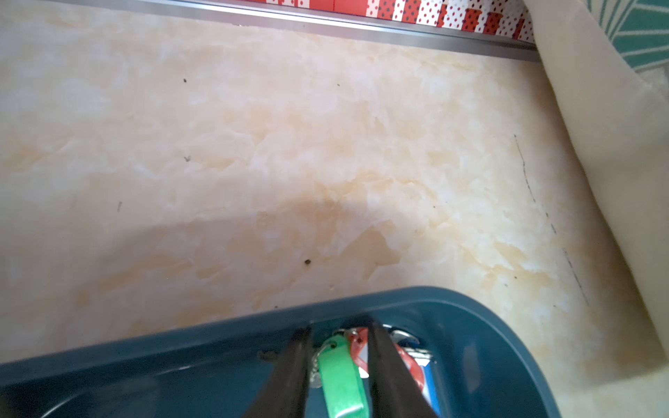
* **range to the green-tagged key seen at (x=347, y=384) from gripper tips:** 4.9 cm
